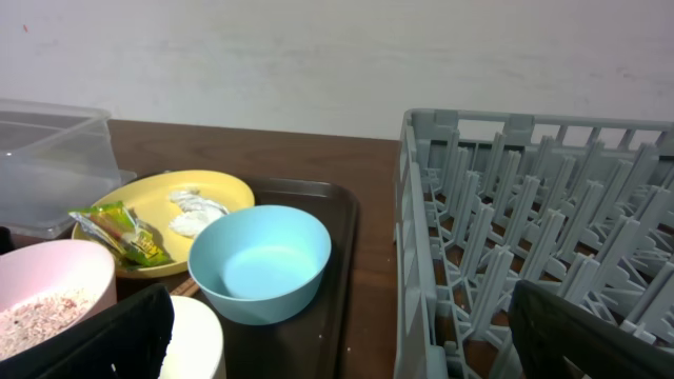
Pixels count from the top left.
The camera defines the axes x forward, y right, z down. What's the position of the snack wrapper relative to it in mm? (360, -239, 39)
